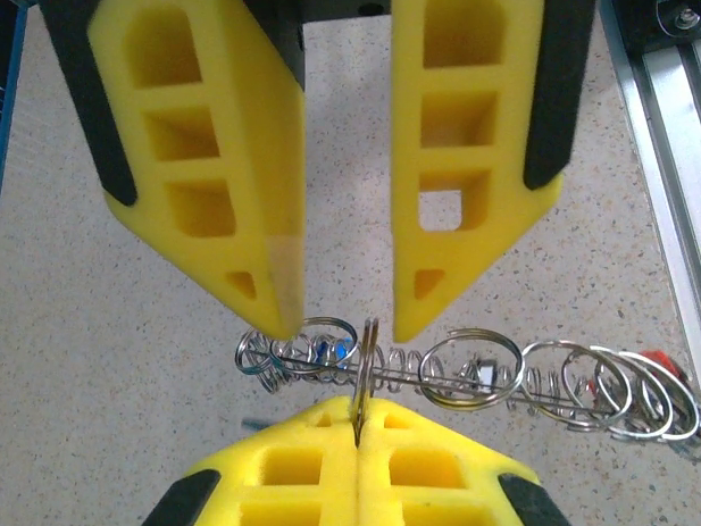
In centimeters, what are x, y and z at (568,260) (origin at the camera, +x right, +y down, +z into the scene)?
(15.1, -0.2, 30.5)

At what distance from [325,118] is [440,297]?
36.4 cm

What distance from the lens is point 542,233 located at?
0.32 meters

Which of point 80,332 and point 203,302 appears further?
point 80,332

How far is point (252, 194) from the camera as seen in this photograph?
6.8cm

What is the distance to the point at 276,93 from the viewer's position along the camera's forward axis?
0.09 m

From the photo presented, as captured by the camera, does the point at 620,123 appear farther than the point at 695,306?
Yes

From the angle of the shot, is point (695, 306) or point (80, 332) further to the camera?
point (80, 332)

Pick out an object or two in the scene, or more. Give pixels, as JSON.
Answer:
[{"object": "blue key", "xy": [320, 350]}, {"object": "keyring", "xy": [467, 374]}, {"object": "red key", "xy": [660, 359]}]

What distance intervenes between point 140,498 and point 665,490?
0.41 metres

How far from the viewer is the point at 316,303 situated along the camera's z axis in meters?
0.37

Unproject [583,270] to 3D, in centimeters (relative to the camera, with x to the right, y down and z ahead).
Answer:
(15.9, 0.5, 30.0)

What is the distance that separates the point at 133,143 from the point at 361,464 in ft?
0.19

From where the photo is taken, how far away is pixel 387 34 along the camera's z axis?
1.317ft

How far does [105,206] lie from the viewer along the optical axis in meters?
0.49

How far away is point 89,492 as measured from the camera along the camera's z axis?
415mm

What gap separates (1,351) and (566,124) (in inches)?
24.92

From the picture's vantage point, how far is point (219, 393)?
386 millimetres
